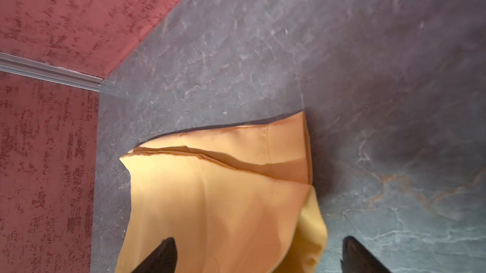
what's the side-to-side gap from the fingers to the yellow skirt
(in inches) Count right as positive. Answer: -1.5
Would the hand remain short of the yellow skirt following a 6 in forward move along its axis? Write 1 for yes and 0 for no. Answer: 0
